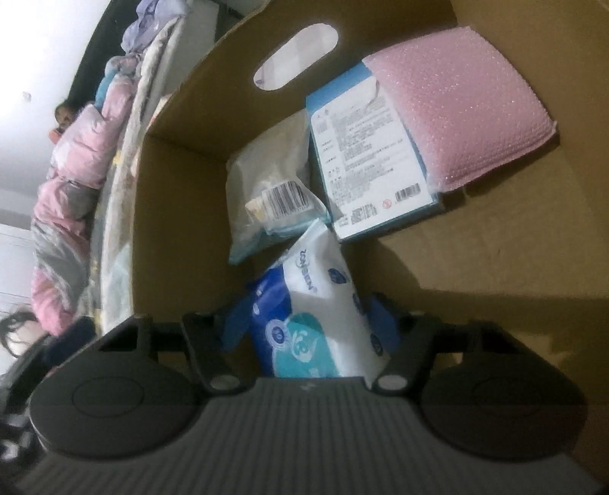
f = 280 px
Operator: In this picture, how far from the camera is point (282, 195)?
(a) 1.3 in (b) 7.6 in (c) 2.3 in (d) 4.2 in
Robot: b
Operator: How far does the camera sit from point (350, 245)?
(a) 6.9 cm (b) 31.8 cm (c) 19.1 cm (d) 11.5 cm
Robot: c
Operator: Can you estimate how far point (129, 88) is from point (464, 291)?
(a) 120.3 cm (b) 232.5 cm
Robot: a
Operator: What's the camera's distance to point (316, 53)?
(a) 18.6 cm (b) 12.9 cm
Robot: a
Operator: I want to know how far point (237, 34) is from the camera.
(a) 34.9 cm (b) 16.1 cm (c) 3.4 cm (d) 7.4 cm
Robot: b
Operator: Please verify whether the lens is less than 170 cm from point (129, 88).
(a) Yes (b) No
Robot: a
